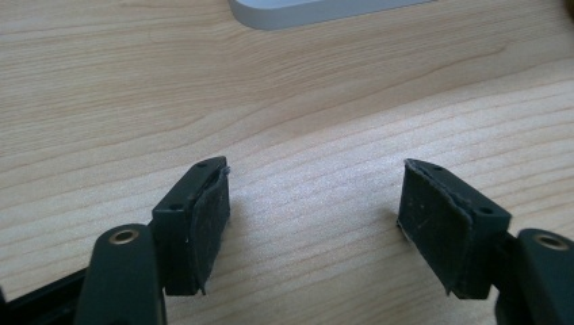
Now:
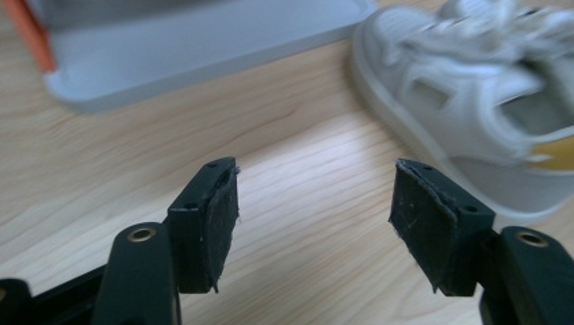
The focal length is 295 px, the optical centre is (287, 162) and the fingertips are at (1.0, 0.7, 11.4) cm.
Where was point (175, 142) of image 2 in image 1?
[362, 67]
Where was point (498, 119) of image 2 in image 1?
out of view
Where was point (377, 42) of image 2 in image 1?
out of view
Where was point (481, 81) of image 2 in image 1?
out of view
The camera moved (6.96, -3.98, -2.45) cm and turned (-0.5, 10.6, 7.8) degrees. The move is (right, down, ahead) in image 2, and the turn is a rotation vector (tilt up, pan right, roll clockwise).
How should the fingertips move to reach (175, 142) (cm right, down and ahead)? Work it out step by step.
Same point in image 1: (362, 67)
Lens distortion: small
With the camera's turn undone = (362, 67) rotated by (0.5, -10.6, -7.8) degrees = (293, 61)
Parallax in x = 293 - 175 = 118 px
Pixels from centre = 293 - 287 = 6 px
Depth = (focal length * move right - pixels from centre * move ahead) / parallax = (295 * 6.96 - 6 * (-2.45)) / 118 = (2053.2 - (-14.7)) / 118 = 2067.9 / 118 = 17.5 cm
Right of the camera = (x - centre x) * depth / focal length = (175 - 287) * 17.5 / 295 = -6.6 cm
Down from the camera = (y - centre y) * depth / focal length = (142 - 162) * 17.5 / 295 = -1.2 cm
From the fingertips = (right, down, depth) - fingertips = (-6.6, -1.2, 17.5) - (1.0, 0.7, 11.4) = (-7.6, -1.9, 6.1) cm
Between the fingers? no
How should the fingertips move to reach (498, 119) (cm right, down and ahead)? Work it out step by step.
Same point in image 1: out of view, so can't triangulate
Estimated depth ~ 12.8 cm
Right of the camera = (x - centre x) * depth / focal length = (498 - 287) * 12.8 / 295 = 9.2 cm
Down from the camera = (y - centre y) * depth / focal length = (119 - 162) * 12.8 / 295 = -1.9 cm
From the fingertips = (right, down, depth) - fingertips = (9.2, -1.9, 12.8) - (1.0, 0.7, 11.4) = (8.2, -2.6, 1.4) cm
Between the fingers? no
